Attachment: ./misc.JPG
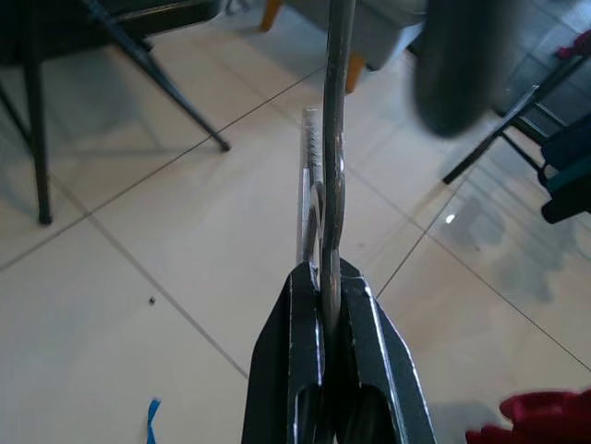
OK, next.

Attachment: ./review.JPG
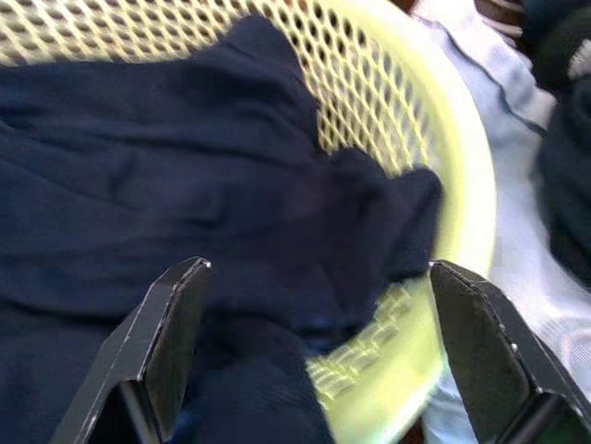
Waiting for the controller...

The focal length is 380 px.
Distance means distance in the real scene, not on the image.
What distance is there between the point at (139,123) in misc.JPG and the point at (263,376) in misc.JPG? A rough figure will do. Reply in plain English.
The distance of the point at (139,123) in misc.JPG from the point at (263,376) in misc.JPG is about 39 inches.
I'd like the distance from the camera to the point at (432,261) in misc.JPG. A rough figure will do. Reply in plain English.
The camera sees the point at (432,261) in misc.JPG at a depth of 38 inches.
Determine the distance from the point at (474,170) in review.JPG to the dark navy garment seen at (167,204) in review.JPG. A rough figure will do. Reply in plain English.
The real-world distance between the point at (474,170) in review.JPG and the dark navy garment seen at (167,204) in review.JPG is approximately 5 inches.
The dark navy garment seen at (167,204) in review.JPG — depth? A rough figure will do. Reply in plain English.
In camera coordinates, the dark navy garment seen at (167,204) in review.JPG has a depth of 7 inches.
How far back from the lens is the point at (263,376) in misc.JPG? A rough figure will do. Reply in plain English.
The point at (263,376) in misc.JPG appears at a camera distance of 3 inches.
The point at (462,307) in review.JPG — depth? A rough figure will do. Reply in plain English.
The camera's distance to the point at (462,307) in review.JPG comes out to 4 inches.
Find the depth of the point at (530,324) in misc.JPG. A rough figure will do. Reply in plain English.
The point at (530,324) in misc.JPG lies at roughly 37 inches from the camera.
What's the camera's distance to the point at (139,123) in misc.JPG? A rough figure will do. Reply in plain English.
In camera coordinates, the point at (139,123) in misc.JPG has a depth of 37 inches.
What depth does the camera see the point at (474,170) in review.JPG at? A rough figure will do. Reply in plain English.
In camera coordinates, the point at (474,170) in review.JPG has a depth of 5 inches.
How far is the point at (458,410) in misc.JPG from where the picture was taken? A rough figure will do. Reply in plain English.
The point at (458,410) in misc.JPG has a depth from the camera of 31 inches.
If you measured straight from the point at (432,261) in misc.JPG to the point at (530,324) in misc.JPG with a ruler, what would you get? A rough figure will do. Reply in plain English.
The point at (432,261) in misc.JPG and the point at (530,324) in misc.JPG sit about 11 inches from each other.
